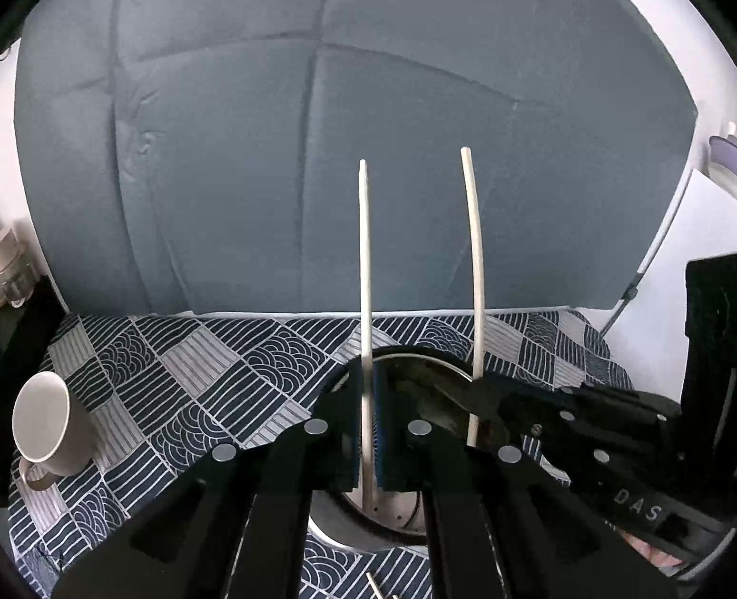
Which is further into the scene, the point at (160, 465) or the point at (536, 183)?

The point at (536, 183)

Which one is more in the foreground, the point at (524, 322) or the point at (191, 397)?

The point at (191, 397)

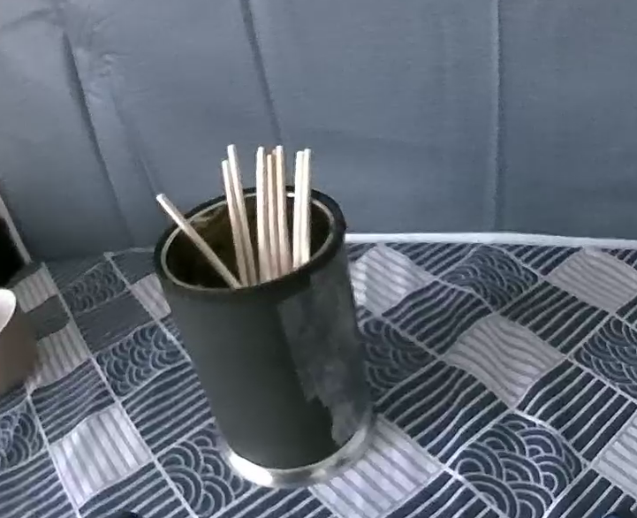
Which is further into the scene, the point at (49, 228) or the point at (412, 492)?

The point at (49, 228)

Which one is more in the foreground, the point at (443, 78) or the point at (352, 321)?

The point at (352, 321)

